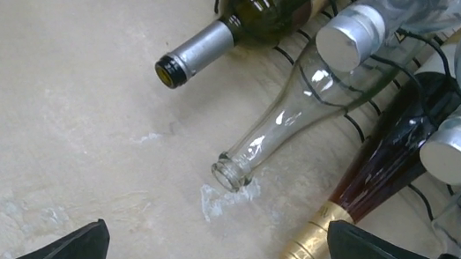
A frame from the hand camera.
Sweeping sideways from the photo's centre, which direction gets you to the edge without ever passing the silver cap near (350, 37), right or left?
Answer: left
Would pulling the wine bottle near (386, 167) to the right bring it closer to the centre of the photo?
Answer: no
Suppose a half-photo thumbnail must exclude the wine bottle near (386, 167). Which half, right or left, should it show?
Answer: left
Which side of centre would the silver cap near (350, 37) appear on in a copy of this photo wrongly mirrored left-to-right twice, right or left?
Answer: right
